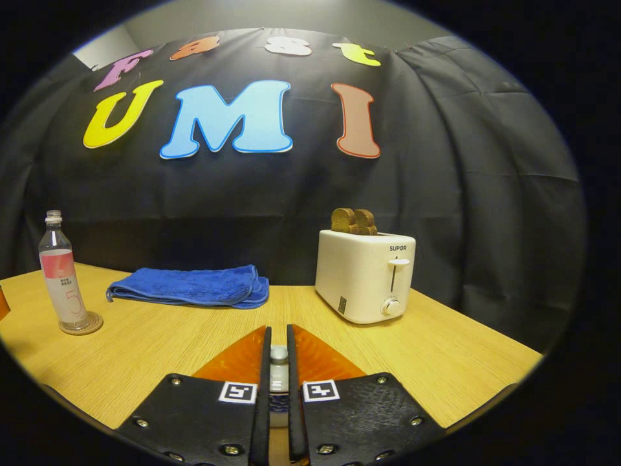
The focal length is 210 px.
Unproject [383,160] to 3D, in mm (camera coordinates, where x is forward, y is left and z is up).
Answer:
(567, -228, 245)

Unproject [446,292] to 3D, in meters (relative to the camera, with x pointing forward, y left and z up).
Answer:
(0.513, -0.427, -0.197)

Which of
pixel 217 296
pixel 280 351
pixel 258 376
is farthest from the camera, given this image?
pixel 217 296

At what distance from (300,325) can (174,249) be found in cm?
38.6

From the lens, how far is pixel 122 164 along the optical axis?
0.368 m

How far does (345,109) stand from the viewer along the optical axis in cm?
52.7

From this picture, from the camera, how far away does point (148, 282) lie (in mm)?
340

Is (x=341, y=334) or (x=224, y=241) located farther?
(x=224, y=241)

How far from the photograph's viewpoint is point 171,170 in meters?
0.416

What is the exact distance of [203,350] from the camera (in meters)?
0.203

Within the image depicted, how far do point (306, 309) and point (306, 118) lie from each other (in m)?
0.540

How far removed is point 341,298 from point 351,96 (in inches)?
26.24

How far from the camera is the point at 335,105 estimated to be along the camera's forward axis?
20.35 inches

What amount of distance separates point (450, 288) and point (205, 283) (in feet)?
2.213

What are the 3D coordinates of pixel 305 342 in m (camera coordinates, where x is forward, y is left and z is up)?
(0.111, 0.001, -0.076)

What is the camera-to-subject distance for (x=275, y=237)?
0.505 metres

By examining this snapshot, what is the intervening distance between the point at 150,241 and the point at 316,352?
21.44 inches

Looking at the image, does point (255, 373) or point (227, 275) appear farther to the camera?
point (227, 275)

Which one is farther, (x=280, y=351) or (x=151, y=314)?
(x=151, y=314)

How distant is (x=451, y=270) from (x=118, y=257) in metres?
1.009

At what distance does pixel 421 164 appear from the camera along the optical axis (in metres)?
0.568

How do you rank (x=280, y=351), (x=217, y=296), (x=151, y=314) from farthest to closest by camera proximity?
(x=217, y=296) → (x=151, y=314) → (x=280, y=351)

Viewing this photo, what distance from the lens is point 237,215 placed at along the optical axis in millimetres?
475
